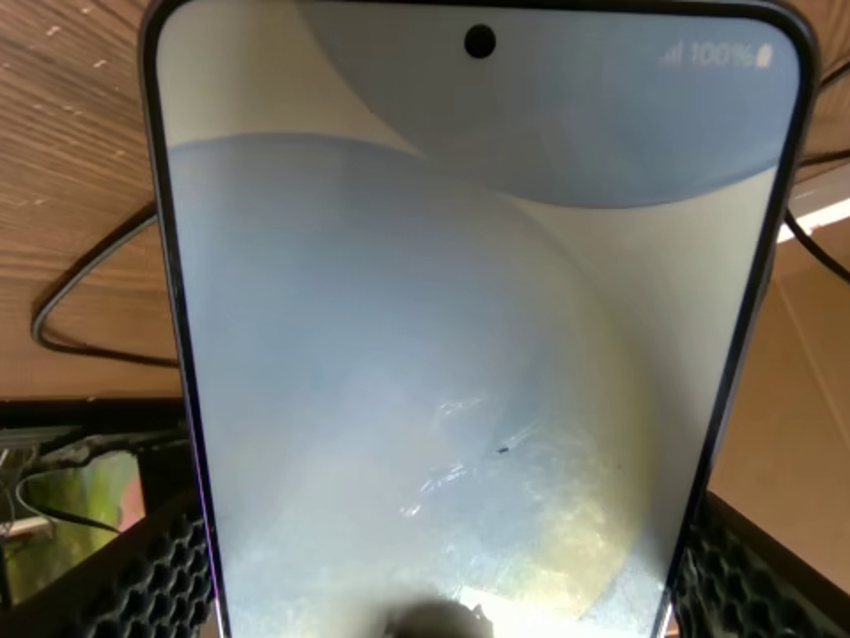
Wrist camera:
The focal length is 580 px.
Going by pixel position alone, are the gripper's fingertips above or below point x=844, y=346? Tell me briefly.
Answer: In the frame, the gripper's fingertips are below point x=844, y=346.
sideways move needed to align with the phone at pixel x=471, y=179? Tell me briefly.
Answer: Estimate: 0.6 centimetres right.
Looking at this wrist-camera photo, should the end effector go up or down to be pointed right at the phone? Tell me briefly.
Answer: Shift up, then it points at the phone.
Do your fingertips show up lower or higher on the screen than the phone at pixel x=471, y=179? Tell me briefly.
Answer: The fingertips are lower in the picture.
